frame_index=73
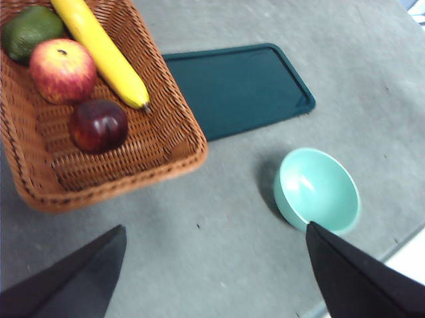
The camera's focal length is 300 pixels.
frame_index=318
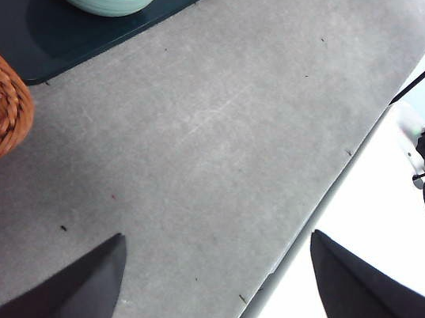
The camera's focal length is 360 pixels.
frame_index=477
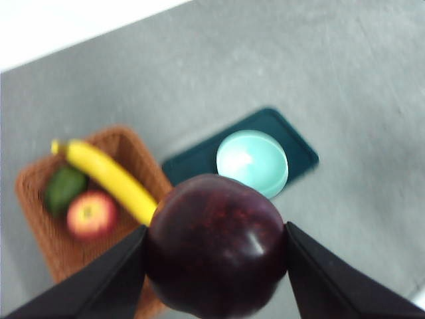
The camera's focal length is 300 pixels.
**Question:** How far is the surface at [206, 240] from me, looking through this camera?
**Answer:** about 10.8 centimeters

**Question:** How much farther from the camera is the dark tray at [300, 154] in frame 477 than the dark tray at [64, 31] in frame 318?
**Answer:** 25.8 centimeters

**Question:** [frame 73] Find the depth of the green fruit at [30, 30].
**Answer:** about 35.1 centimeters

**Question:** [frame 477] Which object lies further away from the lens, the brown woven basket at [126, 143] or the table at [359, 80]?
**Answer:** the table

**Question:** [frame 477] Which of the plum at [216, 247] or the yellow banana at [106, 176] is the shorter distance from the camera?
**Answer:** the plum

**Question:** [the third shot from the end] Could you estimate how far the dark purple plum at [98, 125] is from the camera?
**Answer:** about 31.9 centimeters

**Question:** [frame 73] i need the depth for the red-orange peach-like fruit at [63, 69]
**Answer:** about 32.7 centimeters

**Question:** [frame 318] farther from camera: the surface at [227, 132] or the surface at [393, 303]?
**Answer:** the surface at [227, 132]

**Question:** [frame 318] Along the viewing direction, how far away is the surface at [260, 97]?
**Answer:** about 39.8 centimeters

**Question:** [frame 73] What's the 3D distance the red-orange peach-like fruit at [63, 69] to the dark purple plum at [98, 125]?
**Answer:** about 7.4 centimeters

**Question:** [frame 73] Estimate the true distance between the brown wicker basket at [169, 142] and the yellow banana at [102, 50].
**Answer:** about 14.3 centimeters

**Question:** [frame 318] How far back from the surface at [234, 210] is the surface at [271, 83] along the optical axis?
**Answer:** about 7.4 centimeters

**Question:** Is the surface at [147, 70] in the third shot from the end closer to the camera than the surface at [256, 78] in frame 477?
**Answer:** yes

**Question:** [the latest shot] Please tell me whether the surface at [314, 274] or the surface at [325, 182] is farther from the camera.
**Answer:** the surface at [325, 182]

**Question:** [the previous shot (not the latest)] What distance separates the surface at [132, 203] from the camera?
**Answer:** about 30.0 centimeters

